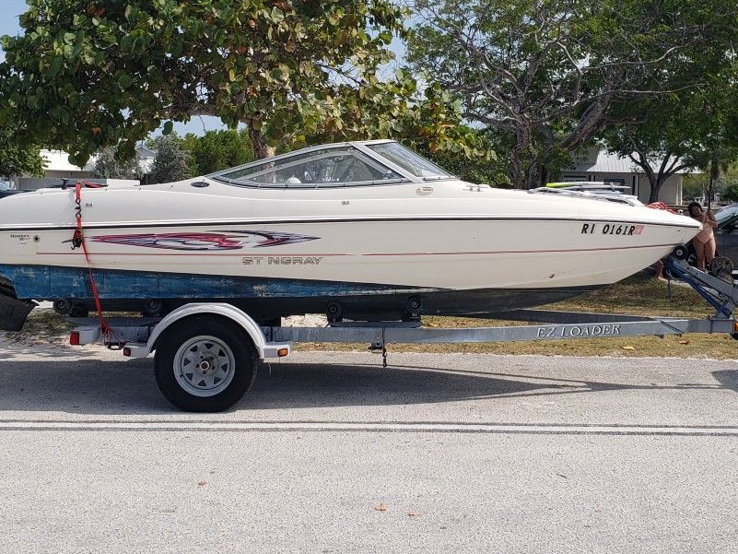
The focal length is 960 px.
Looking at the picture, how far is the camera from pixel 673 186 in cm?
6763

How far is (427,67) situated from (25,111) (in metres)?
8.52

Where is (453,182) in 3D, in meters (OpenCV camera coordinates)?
(0.70, -0.78, 7.89)

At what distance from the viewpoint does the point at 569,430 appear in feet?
22.9

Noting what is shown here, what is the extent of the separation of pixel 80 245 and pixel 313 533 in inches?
148

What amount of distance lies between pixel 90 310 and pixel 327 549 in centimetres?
418

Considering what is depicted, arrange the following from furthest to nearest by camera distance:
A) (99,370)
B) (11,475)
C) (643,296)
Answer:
1. (643,296)
2. (99,370)
3. (11,475)

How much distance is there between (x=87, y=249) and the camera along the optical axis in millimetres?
7653

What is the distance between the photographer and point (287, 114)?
1015 centimetres

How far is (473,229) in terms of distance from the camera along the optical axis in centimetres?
760

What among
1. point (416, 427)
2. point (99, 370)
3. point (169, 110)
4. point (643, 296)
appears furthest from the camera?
point (643, 296)

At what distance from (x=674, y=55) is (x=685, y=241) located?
9657 mm

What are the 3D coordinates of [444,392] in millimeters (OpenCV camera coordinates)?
(644, 980, 8238)

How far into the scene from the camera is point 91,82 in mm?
10487

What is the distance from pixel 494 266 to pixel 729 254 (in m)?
11.4

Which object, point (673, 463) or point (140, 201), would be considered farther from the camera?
point (140, 201)

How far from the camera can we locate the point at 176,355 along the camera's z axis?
7.40 m

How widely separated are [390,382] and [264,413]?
5.18ft

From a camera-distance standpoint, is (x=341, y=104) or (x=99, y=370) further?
(x=341, y=104)

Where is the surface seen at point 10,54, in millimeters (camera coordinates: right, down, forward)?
(-3848, -2383, 10247)

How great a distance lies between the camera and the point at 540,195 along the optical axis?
7913 millimetres

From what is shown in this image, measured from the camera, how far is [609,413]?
24.5ft

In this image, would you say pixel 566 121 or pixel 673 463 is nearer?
pixel 673 463
